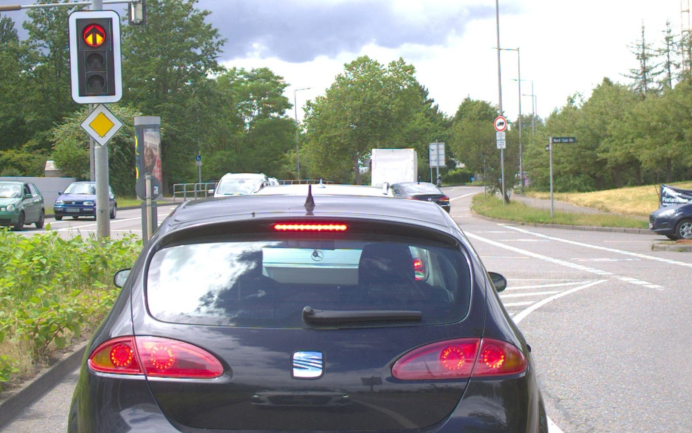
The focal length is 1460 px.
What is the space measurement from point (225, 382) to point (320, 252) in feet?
1.95

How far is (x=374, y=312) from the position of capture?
553 centimetres

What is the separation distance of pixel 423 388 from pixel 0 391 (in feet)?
15.9

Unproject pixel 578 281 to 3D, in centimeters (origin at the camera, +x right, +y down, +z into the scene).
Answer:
(351, 97, 2211)

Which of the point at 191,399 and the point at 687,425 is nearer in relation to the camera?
the point at 191,399

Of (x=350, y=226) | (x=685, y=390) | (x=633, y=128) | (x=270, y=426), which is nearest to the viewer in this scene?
(x=270, y=426)

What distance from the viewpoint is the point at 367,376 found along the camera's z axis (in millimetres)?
4836

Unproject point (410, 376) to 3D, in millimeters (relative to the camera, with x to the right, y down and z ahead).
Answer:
(215, 525, 4855)

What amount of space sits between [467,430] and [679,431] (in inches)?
182

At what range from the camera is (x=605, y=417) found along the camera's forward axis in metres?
9.63

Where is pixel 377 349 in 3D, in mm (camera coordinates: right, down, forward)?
(104, 436, 4846)

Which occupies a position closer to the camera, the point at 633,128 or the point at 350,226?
the point at 350,226

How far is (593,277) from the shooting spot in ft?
75.9

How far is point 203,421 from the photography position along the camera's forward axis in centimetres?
480

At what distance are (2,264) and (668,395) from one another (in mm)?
7581

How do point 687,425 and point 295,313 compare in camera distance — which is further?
point 687,425

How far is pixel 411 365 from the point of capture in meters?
4.87

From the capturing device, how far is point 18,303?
1271 centimetres

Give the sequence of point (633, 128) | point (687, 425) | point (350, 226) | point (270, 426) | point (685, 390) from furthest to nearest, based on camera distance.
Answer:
point (633, 128)
point (685, 390)
point (687, 425)
point (350, 226)
point (270, 426)

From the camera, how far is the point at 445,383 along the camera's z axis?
4881mm

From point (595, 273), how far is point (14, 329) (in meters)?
14.5

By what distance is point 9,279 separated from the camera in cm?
1478

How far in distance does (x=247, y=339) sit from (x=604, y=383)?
22.4 ft
